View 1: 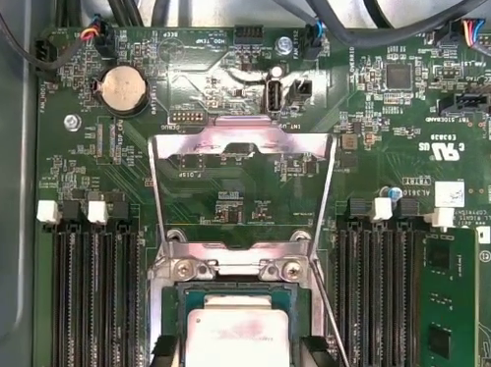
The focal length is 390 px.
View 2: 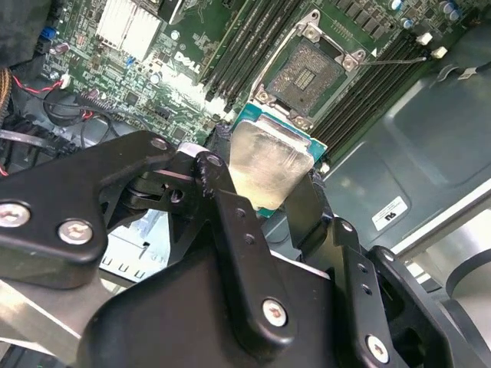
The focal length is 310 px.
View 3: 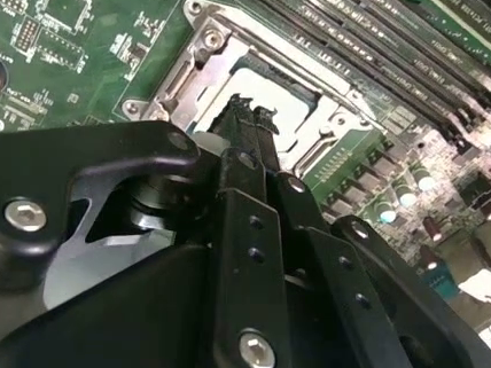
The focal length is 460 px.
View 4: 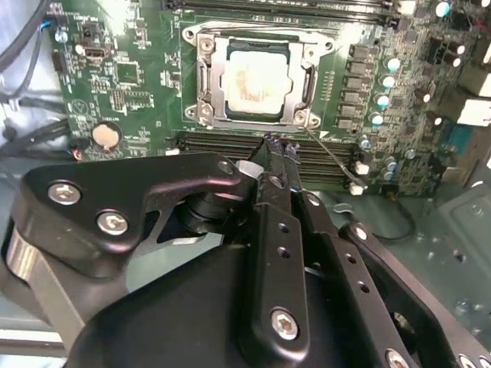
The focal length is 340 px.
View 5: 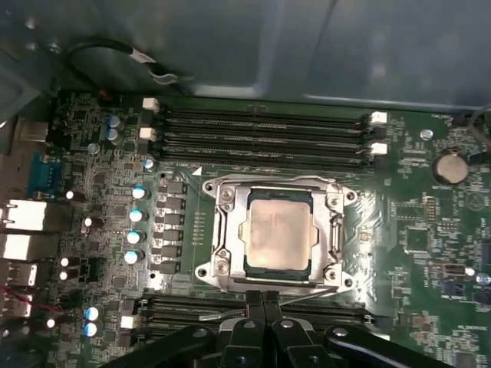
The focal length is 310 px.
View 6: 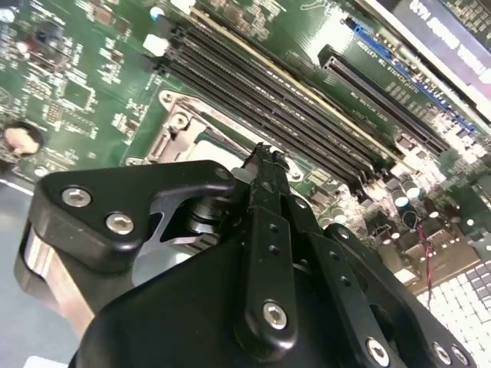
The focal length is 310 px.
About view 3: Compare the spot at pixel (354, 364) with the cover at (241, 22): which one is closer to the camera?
the spot at pixel (354, 364)
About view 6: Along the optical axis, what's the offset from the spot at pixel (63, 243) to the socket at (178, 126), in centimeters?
approx. 11.1 cm
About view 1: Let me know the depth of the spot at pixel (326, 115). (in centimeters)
approx. 17.8 cm
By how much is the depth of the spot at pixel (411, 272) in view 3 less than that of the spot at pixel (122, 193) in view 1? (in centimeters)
5.7 cm
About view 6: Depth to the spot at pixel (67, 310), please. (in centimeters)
approx. 6.8 cm
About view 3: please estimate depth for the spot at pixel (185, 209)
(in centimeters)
approx. 11.2 cm
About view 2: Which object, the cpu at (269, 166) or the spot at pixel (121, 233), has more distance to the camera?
the spot at pixel (121, 233)
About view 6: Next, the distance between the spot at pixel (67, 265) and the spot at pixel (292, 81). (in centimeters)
approx. 13.3 cm
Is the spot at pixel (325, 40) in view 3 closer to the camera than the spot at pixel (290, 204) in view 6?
nope
